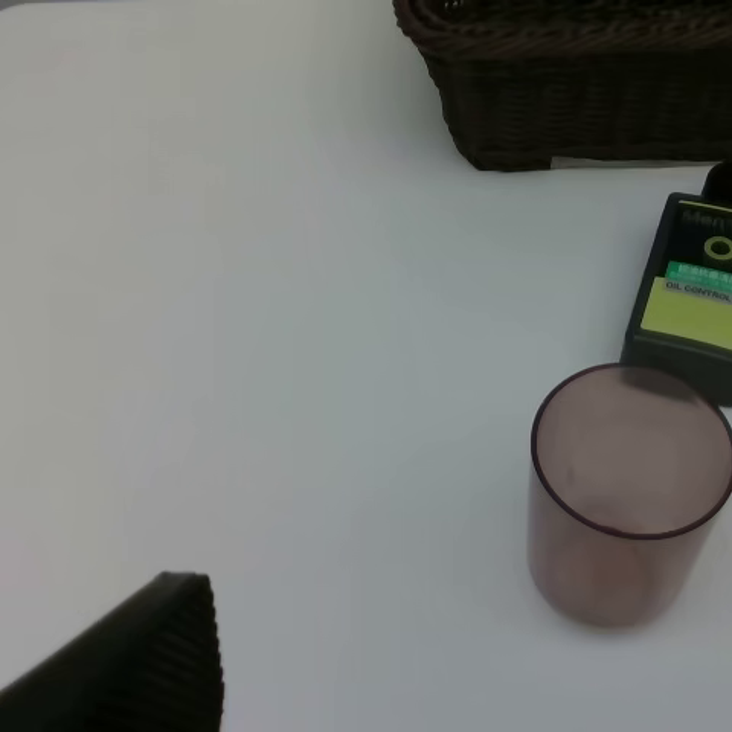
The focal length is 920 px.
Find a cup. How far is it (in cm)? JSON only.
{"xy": [635, 453], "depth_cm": 36.1}
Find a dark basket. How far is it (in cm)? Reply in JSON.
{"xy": [543, 80], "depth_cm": 47.4}
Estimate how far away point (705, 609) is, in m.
0.384
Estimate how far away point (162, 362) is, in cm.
45.3
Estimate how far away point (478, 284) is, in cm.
48.6
